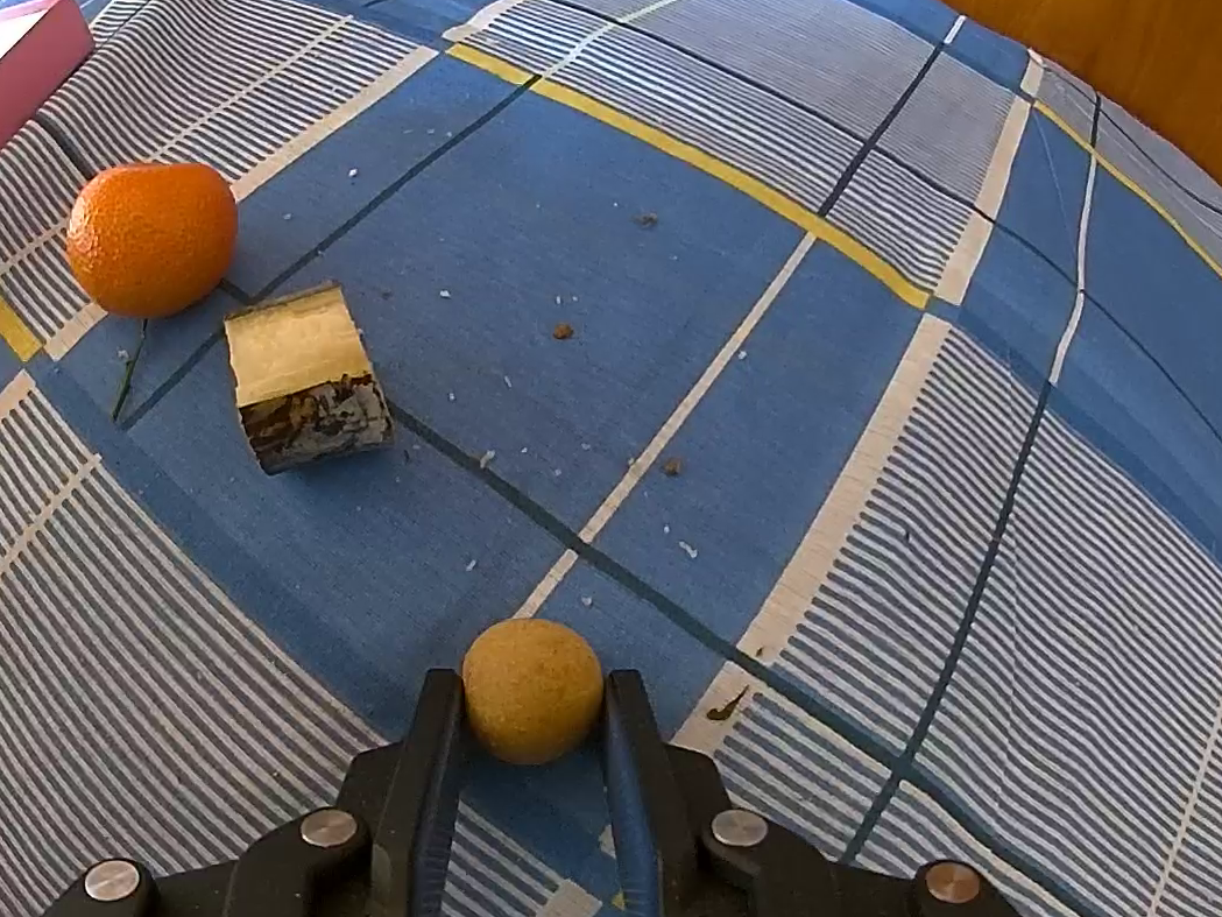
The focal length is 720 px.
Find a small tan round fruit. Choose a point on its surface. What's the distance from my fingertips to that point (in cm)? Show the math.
Where the fingertips would meet: at (534, 697), depth ~ 12.9 cm
Small tan round fruit: at (535, 688), depth ~ 10.8 cm
Ahead = object depth - fingertip depth = 10.8 - 12.9 = -2.1 cm
Right of the fingertips ~ 0.0 cm
Down from the fingertips ~ -0.8 cm
Total distance = sqrt(ahead**2 + right**2 + down**2) = sqrt((-2.1)**2 + 0.0**2 + (-0.8)**2) = 2.2 cm
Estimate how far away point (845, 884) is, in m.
0.070
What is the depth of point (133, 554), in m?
0.132
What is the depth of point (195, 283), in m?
0.143
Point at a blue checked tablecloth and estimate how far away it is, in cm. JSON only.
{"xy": [895, 386], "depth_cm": 15.1}
